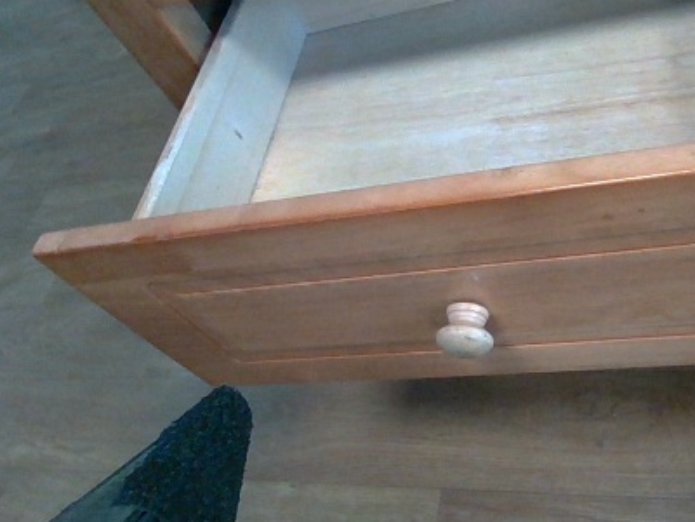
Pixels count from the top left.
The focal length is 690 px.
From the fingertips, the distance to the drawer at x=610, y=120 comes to 31.8cm.
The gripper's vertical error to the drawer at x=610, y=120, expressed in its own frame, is 6.0cm down.
